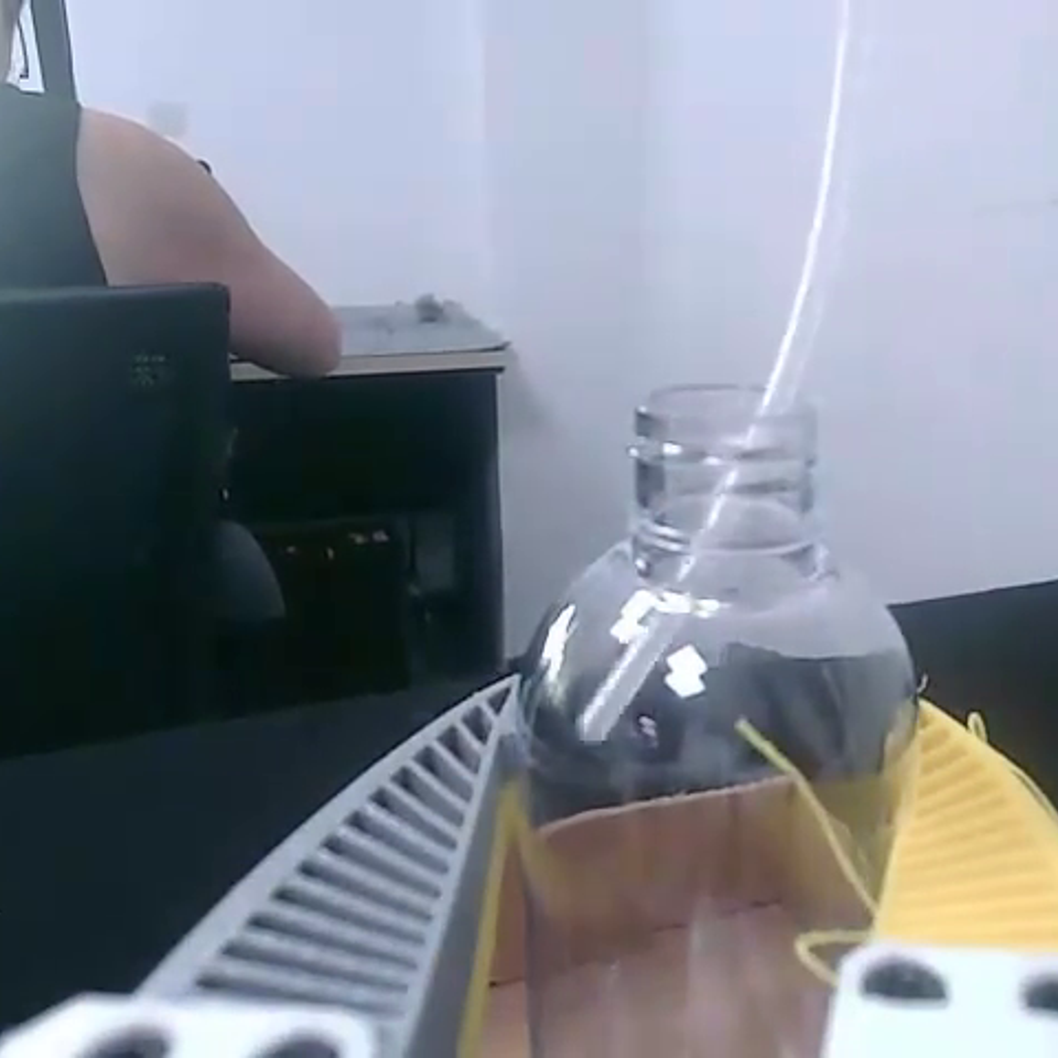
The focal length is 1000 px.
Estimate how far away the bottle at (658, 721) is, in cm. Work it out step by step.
True size ≈ 4.4 cm
Opposite edges: (519, 721), (913, 721)
Apparent size = 913 - 519 = 394 px
Distance = focal length * true size / apparent size = 1000 * 4.4 / 394 = 11.2 cm
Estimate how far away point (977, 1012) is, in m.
0.07
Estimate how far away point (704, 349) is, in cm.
149.4
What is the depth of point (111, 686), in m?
0.72
